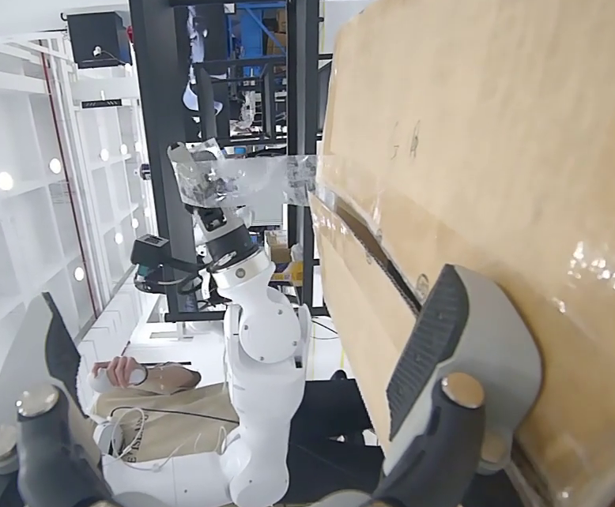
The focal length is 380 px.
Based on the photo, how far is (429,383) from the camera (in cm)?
8.5

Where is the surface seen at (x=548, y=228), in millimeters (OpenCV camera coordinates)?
(56, -5, 94)

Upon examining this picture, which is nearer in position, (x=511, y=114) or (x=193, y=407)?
(x=511, y=114)

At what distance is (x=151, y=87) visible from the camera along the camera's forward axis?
740 mm

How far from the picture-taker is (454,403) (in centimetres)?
7.6

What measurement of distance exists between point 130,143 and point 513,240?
657.3 centimetres

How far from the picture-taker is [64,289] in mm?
4890

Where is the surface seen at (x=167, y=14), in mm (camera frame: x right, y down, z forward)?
(-328, -555, 853)

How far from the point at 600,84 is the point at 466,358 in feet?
0.209

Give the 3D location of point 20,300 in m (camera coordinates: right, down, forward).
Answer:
(-3.458, 0.614, 4.191)

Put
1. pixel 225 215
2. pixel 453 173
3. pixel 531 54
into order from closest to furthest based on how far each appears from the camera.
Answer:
pixel 531 54 → pixel 453 173 → pixel 225 215

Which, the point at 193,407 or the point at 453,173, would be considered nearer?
the point at 453,173

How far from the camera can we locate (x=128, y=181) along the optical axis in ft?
19.284

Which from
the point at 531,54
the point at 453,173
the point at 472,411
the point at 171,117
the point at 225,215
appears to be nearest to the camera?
the point at 472,411

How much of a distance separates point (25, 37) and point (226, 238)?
4087mm

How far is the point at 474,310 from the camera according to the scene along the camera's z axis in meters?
0.090

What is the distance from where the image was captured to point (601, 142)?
3.20 inches

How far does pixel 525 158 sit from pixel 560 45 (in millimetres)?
27

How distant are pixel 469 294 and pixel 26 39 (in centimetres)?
447.3

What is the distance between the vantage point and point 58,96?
4470 mm

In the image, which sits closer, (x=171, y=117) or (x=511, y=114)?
(x=511, y=114)

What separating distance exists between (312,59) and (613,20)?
78.4 centimetres

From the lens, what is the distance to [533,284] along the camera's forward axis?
96mm
